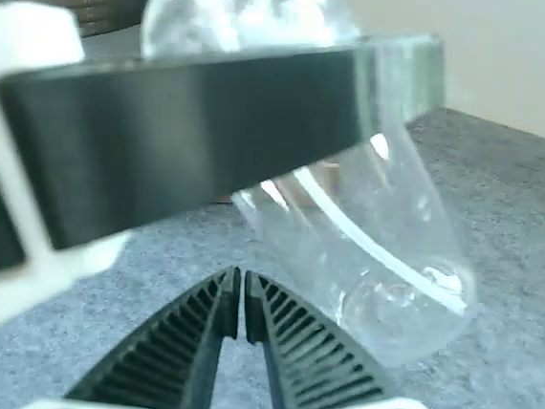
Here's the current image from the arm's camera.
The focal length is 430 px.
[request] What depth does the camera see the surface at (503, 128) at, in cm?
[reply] Estimated at 42.2 centimetres.
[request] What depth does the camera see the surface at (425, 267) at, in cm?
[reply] Estimated at 27.9 centimetres.
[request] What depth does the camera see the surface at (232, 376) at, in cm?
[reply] Estimated at 22.0 centimetres.
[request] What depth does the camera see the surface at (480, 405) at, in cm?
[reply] Estimated at 20.8 centimetres.
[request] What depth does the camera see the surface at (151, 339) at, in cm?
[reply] Estimated at 9.4 centimetres.
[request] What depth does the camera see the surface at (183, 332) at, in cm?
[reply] Estimated at 9.9 centimetres.
